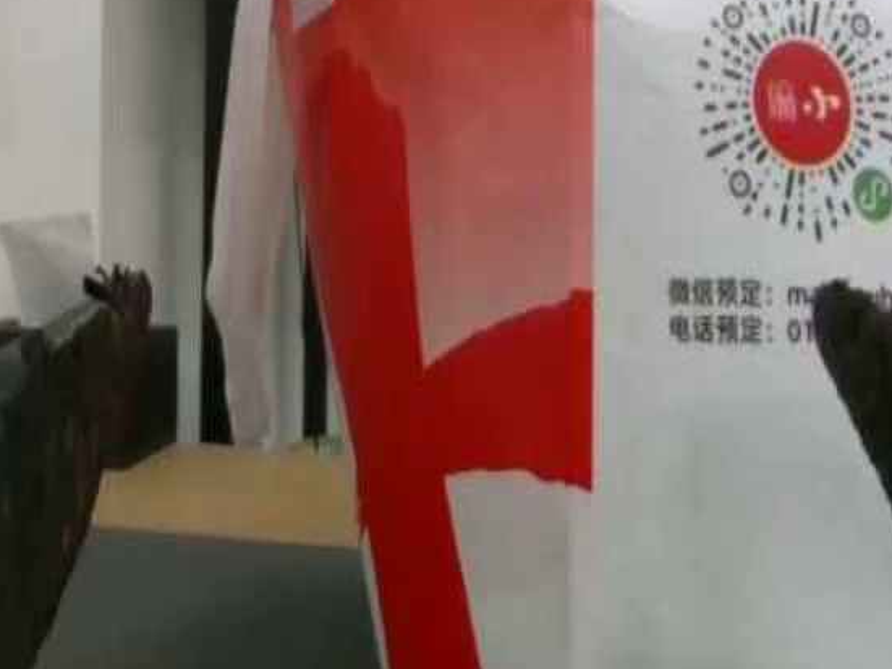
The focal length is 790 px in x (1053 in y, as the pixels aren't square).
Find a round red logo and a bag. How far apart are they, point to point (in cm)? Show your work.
Round red logo: pixel (800, 102), depth ≈ 17.7 cm
Bag: pixel (622, 46), depth ≈ 18.0 cm
Gap in the image plane ≈ 4.0 cm
Depth gap = 18.0 - 17.7 = 0.3 cm
Distance = √(gap in the image plane² + depth gap²) = √(4.0² + 0.3²) = 4.0 cm
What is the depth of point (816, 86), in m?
0.177
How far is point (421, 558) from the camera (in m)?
0.204
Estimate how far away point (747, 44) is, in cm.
17.9
